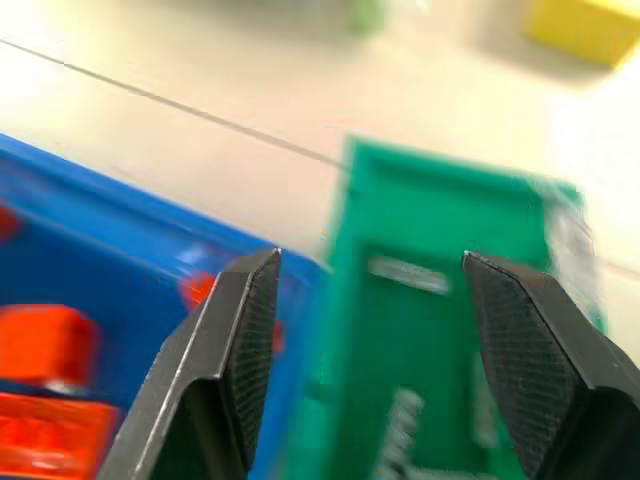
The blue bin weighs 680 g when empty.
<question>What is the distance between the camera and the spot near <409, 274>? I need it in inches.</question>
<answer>8</answer>
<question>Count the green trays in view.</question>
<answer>There is one green tray.</answer>
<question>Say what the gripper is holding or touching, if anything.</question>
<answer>The gripper's fingers are open and nothing is held between them.</answer>
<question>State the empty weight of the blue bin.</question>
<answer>680 g</answer>
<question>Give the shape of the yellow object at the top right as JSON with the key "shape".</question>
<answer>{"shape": "box-like"}</answer>
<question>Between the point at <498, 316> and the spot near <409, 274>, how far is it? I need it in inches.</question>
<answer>5</answer>
